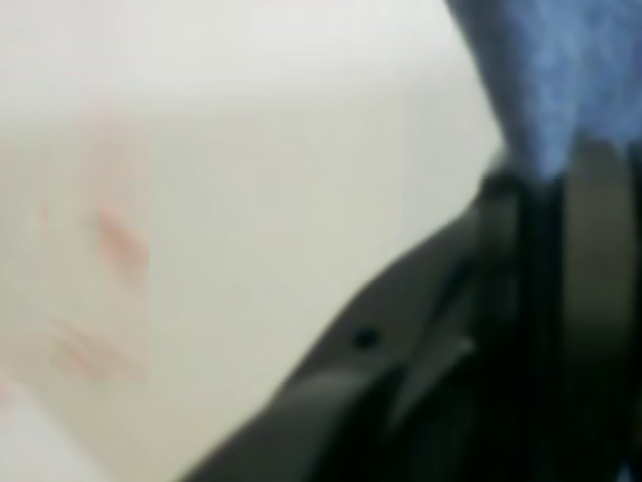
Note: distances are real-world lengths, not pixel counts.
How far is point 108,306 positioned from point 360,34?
0.403 ft

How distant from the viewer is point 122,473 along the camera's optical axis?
293 mm

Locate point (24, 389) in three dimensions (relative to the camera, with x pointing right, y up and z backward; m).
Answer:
(-0.089, -0.047, -0.309)

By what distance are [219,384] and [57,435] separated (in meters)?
0.052

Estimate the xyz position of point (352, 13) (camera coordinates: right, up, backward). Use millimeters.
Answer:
(13, 80, -313)

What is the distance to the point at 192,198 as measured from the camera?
1.019 feet

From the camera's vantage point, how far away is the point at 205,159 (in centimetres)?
31.3

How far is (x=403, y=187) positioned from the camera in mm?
289

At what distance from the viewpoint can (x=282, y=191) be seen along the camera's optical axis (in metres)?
0.302

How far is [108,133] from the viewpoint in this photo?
0.326m

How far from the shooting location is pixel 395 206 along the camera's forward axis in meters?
0.288

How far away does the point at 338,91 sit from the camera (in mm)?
306

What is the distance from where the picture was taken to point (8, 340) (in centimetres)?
31.5

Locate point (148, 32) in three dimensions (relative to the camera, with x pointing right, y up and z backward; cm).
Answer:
(-5.6, 7.3, -33.3)
